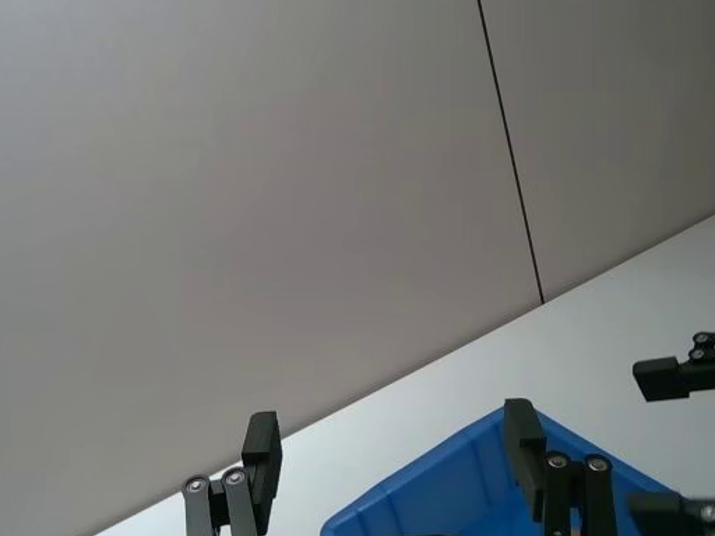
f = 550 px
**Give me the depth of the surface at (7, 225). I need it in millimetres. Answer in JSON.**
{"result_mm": 453}

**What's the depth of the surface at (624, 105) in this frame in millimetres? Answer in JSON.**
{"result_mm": 670}

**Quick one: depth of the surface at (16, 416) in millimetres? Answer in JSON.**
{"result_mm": 489}

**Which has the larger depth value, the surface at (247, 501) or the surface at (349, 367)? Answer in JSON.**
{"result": "surface at (349, 367)"}

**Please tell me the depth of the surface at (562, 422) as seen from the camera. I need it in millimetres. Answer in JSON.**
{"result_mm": 493}

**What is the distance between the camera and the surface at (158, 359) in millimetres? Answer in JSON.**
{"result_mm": 527}

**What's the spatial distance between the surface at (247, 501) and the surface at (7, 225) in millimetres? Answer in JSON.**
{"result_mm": 406}

